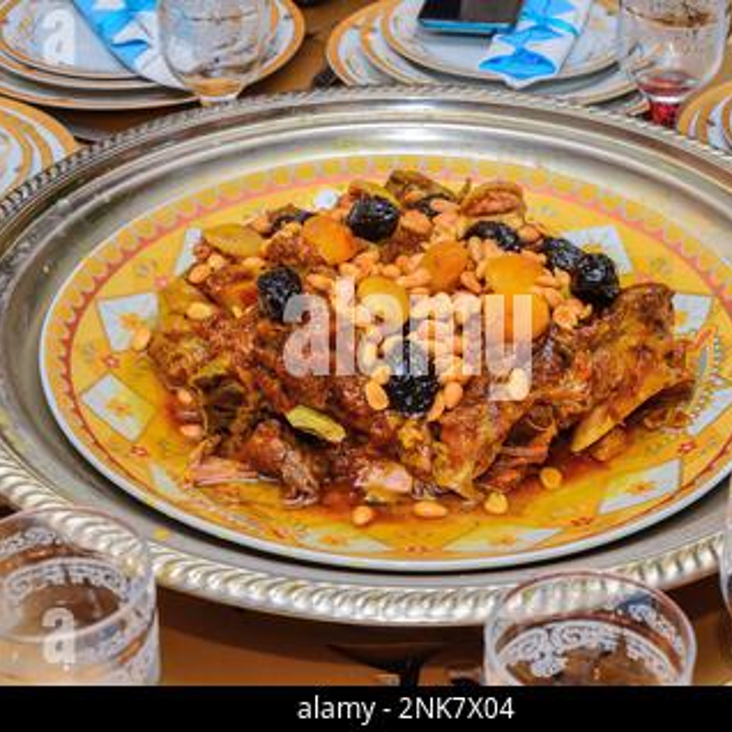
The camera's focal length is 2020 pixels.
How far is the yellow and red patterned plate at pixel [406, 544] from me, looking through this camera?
1002 mm
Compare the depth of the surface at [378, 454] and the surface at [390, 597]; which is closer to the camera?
the surface at [390, 597]
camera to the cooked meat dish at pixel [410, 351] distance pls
1049 mm
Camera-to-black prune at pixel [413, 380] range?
1042 mm
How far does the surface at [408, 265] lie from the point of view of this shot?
1111 mm
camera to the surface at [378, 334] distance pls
1061 mm
